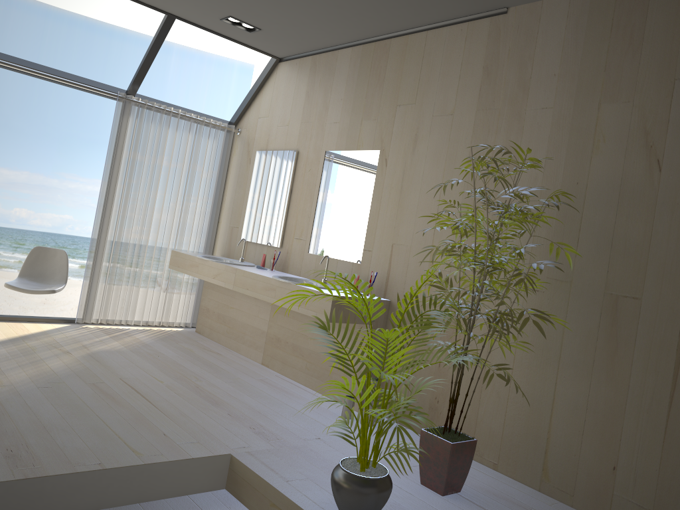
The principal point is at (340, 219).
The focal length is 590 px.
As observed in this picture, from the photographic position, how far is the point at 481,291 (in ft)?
9.72

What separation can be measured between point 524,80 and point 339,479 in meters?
2.49

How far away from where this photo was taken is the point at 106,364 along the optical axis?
4091 mm

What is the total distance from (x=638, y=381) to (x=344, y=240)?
7.60ft

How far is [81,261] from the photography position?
48.0ft

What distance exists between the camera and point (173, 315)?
5.73 meters

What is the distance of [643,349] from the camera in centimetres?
281

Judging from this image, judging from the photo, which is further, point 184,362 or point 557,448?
point 184,362

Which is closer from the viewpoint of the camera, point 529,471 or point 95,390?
point 529,471

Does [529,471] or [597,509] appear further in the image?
[529,471]

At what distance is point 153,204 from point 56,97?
1047 cm

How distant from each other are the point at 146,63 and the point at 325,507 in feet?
13.5

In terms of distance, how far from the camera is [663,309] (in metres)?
2.77

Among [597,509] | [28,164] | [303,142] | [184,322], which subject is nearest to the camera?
[597,509]

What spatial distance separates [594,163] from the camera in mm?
3140

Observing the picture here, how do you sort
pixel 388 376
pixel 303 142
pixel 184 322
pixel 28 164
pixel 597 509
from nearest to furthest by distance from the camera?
pixel 388 376
pixel 597 509
pixel 303 142
pixel 184 322
pixel 28 164

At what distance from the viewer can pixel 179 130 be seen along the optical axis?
18.4ft

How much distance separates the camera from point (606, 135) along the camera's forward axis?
3111 millimetres

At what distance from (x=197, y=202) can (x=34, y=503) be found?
3.70 meters

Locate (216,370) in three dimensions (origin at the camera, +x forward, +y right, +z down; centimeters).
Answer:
(446, -94, 114)

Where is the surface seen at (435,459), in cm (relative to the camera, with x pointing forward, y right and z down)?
(284, 46, 116)

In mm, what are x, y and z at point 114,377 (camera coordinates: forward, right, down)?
(3828, -1468, 1028)

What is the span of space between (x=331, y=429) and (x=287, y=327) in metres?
1.29
